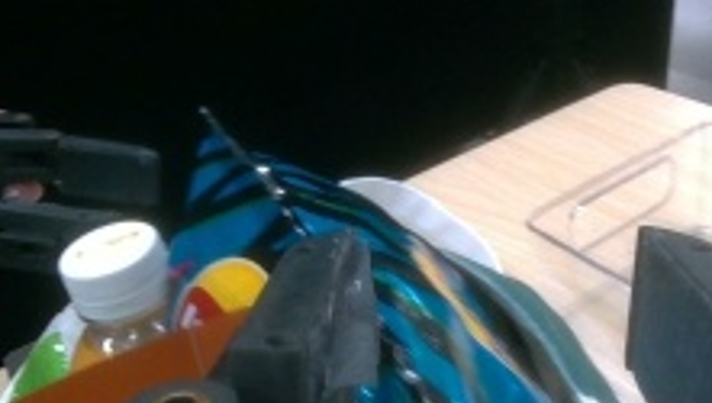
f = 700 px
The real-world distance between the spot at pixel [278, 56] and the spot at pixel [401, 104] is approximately 0.30 meters.
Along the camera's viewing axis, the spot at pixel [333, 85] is 1.41 meters out.
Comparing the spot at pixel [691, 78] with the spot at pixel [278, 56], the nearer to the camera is the spot at pixel [278, 56].
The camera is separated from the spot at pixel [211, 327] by 0.14 meters.
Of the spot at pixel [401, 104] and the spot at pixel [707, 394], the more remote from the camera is the spot at pixel [401, 104].
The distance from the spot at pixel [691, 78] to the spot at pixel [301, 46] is 1.24 meters.
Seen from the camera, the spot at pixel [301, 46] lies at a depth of 1.34 meters.
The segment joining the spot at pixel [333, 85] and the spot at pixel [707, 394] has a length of 1.36 meters.
